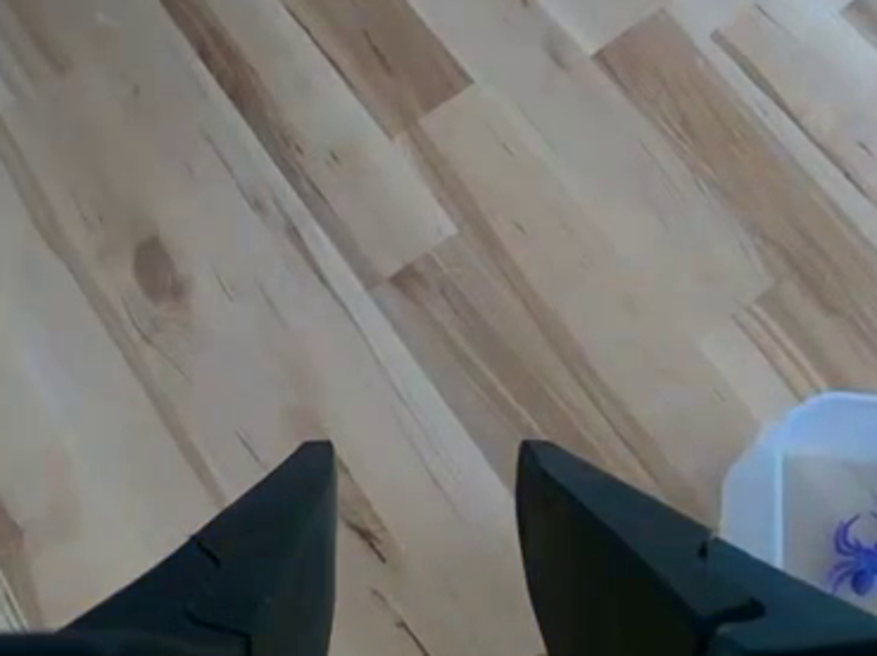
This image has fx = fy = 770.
Would a small pan to the left move the purple spider near (859,574) closer to the edge of the picture?
yes
Which way should the wrist camera pan, right or left, to bring the purple spider near (859,574) to the middle of the image?
right
